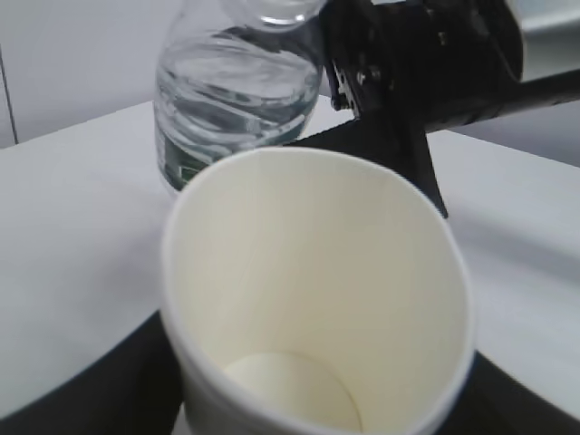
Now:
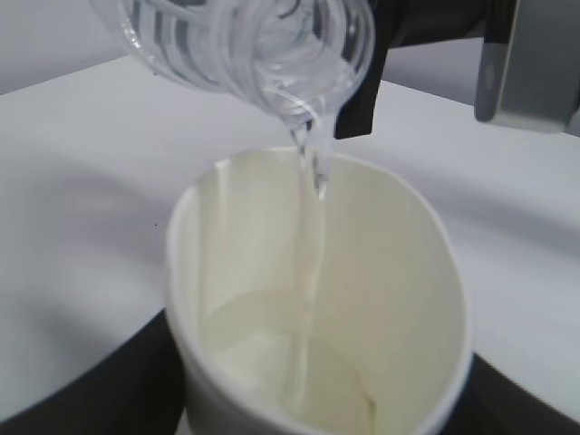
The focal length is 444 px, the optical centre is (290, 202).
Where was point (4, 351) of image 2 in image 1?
[55, 369]
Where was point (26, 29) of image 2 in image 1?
[74, 73]
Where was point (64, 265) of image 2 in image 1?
[109, 290]
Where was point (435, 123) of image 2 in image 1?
[456, 160]
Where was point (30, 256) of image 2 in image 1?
[78, 281]
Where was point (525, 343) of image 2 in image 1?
[552, 375]
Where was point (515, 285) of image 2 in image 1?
[540, 318]
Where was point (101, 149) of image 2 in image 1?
[141, 183]
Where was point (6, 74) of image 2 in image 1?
[54, 114]
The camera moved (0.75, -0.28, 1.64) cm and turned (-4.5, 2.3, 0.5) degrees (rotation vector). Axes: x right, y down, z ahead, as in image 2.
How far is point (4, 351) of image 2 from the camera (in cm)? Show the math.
Same point in image 1: (55, 369)
Lens distortion: small
Corrected for the turn = (55, 369) rotated by (4.5, -2.3, -0.5) degrees = (40, 336)
Shift in x = 40 - 4 = 36 px
Pixels from centre = 40 - 290 = -250 px
Depth = (focal length * move right - pixels from centre * move ahead) / shift = (444 * 0.75 - (-250) * 1.64) / 36 = (333 - (-410)) / 36 = 743 / 36 = 20.6 cm
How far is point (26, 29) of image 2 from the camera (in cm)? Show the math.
Same point in image 1: (74, 73)
Lens distortion: small
Corrected for the turn = (74, 73) rotated by (4.5, -2.3, -0.5) degrees = (44, 33)
Shift in x = 44 - 26 = 18 px
Pixels from centre = 44 - 290 = -246 px
Depth = (focal length * move right - pixels from centre * move ahead) / shift = (444 * 0.75 - (-246) * 1.64) / 18 = (333 - (-403.44)) / 18 = 736.44 / 18 = 40.9 cm
